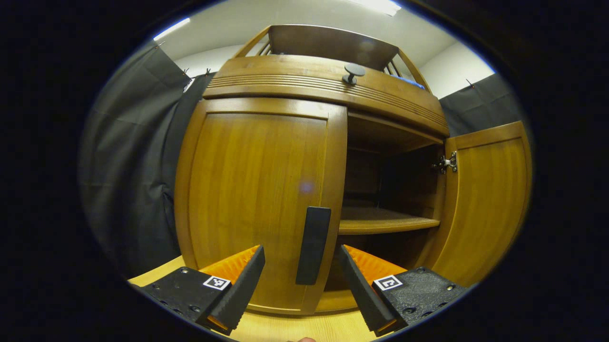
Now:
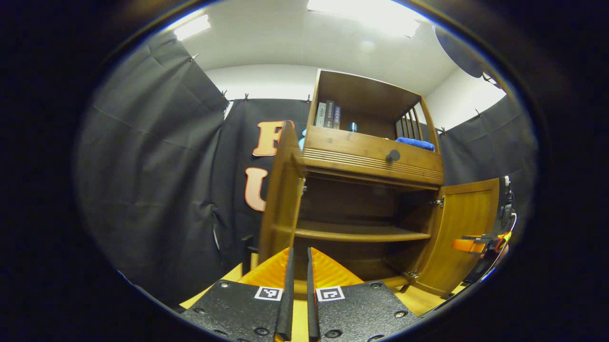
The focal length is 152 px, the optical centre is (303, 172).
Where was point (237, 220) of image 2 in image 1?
hidden
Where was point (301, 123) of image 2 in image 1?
hidden
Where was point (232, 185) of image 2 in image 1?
hidden
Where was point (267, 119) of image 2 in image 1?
hidden
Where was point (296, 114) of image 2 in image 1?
hidden
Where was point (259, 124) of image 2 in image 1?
hidden
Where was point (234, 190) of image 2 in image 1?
hidden
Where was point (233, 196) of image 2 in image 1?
hidden
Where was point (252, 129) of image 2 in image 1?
hidden
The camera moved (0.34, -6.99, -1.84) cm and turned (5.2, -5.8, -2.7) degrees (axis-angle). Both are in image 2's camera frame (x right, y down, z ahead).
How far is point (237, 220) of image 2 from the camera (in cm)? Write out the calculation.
In image 1: hidden, so can't triangulate
Depth ≈ 33.4 cm
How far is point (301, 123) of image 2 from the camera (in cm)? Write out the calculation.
In image 1: hidden, so can't triangulate
Depth ≈ 34.4 cm
